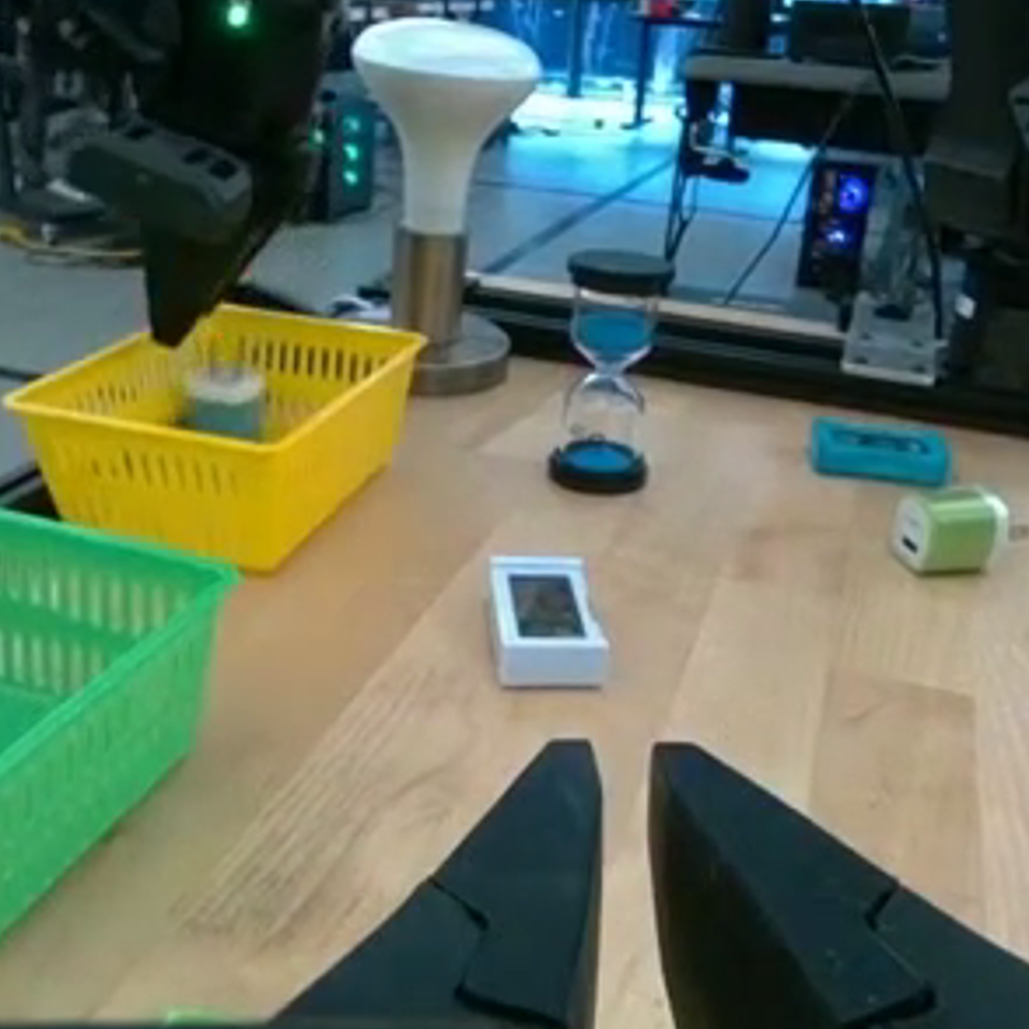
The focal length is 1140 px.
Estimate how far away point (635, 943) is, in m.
0.27
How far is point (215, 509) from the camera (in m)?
0.39
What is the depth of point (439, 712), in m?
0.35
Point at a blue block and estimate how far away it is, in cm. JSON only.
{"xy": [897, 453], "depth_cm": 53.3}
